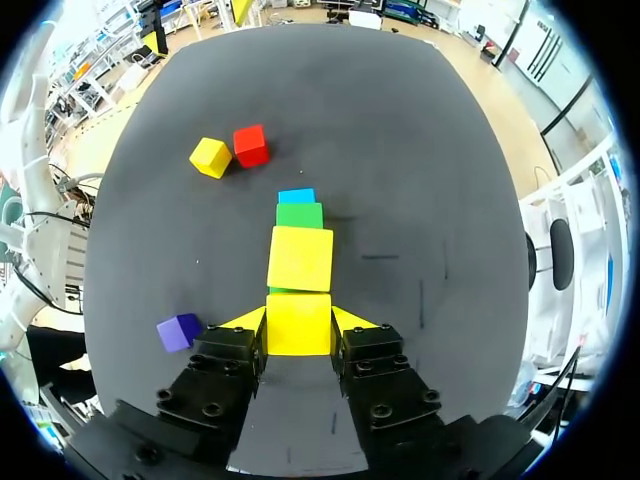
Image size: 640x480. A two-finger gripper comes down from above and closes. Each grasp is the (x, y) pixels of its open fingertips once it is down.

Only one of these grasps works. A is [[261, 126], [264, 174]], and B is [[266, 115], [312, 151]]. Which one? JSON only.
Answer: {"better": "A", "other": "misses"}

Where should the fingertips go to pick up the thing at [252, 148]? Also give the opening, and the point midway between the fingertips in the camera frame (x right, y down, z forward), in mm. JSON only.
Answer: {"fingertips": [[236, 130], [281, 172]], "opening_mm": 85, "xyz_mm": [-53, -90, 209]}

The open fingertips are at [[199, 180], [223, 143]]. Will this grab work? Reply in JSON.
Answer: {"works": true}

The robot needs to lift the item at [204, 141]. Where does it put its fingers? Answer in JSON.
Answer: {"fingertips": [[200, 190], [229, 137]]}

